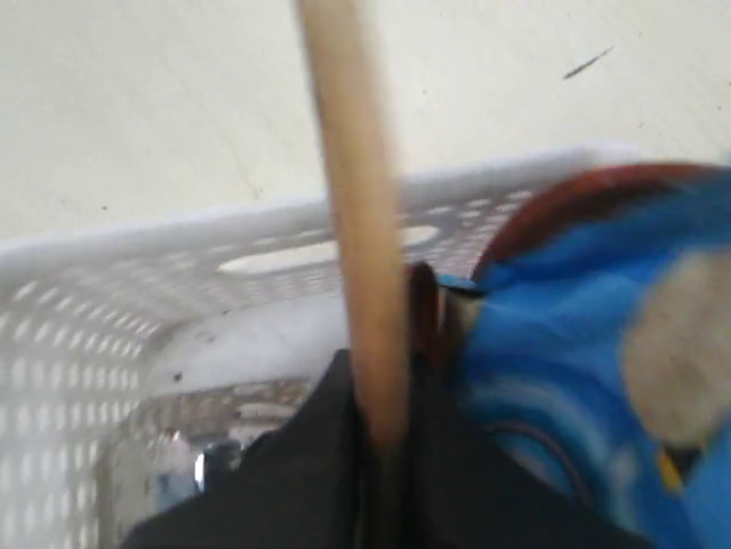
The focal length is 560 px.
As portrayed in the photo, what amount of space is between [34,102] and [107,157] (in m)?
0.032

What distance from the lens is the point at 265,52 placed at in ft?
0.685

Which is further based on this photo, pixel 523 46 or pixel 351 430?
pixel 523 46

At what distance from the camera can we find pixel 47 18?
20.4 centimetres

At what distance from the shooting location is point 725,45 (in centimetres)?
22.6

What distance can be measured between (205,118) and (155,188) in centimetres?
3.0

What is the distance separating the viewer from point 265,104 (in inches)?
8.08

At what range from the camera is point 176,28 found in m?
0.207

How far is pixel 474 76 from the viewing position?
0.703 feet

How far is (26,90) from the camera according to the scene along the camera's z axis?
199mm

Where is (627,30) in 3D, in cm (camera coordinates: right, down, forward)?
(10.3, -8.7, 22.4)

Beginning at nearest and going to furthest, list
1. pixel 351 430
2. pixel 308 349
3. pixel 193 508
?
pixel 193 508 < pixel 351 430 < pixel 308 349

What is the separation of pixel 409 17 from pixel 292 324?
0.124 meters

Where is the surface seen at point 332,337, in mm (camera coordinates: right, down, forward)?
(-11, 29, 189)

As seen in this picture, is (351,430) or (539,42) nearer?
(351,430)

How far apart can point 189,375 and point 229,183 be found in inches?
2.63

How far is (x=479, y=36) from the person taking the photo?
0.713 feet
